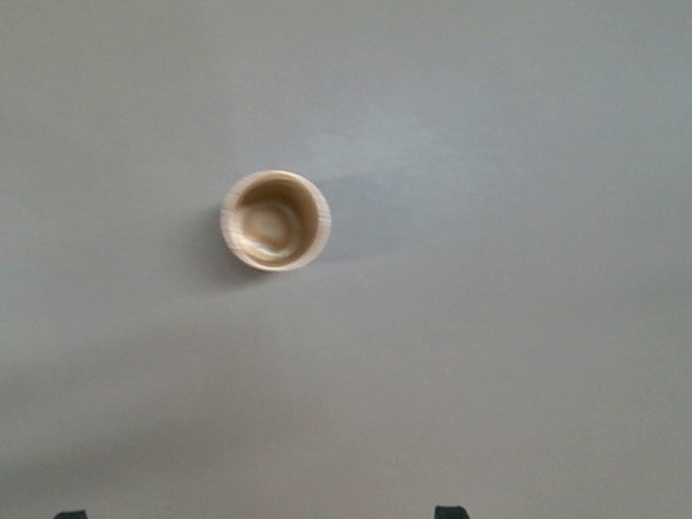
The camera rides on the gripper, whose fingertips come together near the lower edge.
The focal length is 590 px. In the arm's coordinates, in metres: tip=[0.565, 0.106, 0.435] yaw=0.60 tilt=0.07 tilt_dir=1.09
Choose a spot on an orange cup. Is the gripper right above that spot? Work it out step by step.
Orange cup: at (275, 221)
Going straight down, the gripper lands at: (262, 329)
Offset right in the image ≈ 0.015 m
Offset up in the image ≈ 0.107 m
Image right, in the arm's axes = (cos(yaw), sin(yaw)) = (cos(0.60), sin(0.60)) = (0.825, 0.565)
Image up, in the arm's axes = (-sin(yaw), cos(yaw)) = (-0.565, 0.825)
Move = offset right · image right + offset up · image up = 0.015 · (0.825, 0.565) + 0.107 · (-0.565, 0.825) = (-0.048, 0.097) m
New position = tip + move = (0.565, 0.106) + (-0.048, 0.097) = (0.517, 0.203) m
Distance to move = √((-0.048)² + 0.097²) = 0.108 m
Lined up (within 0.02 m)? 0.108 ≥ 0.02, so no
